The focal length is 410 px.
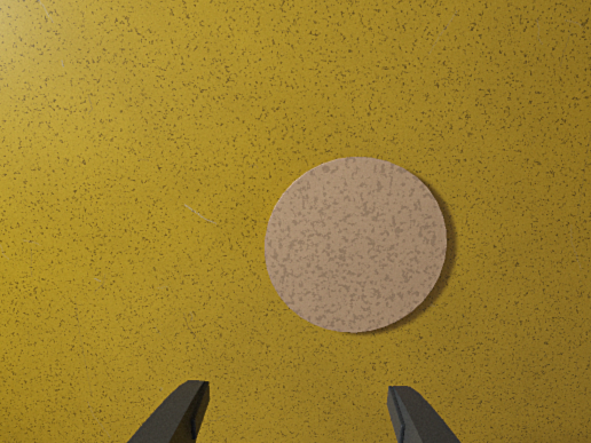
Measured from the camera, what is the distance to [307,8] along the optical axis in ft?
0.683

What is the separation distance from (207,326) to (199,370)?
0.031 m

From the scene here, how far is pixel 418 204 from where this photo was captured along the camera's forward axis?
0.743 ft

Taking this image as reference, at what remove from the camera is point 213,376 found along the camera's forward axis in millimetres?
253

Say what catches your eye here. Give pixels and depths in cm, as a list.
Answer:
- coaster (355, 244): 23.1 cm

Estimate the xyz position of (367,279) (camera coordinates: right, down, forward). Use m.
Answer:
(0.041, 0.034, 0.236)

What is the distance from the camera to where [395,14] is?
209 mm

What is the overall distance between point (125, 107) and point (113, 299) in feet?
0.361

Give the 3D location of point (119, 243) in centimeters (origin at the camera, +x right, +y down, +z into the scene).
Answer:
(-10.0, 1.3, 23.3)

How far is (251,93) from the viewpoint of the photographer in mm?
216

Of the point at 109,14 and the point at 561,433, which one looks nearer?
the point at 109,14

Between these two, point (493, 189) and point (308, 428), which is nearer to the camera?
point (493, 189)

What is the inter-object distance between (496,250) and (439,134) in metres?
0.077

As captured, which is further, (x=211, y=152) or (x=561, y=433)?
(x=561, y=433)

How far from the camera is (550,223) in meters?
0.234

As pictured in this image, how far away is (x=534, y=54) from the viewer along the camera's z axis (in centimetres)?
21.5

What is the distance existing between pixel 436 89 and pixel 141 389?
0.248 metres

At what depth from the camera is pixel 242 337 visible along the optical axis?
0.810ft
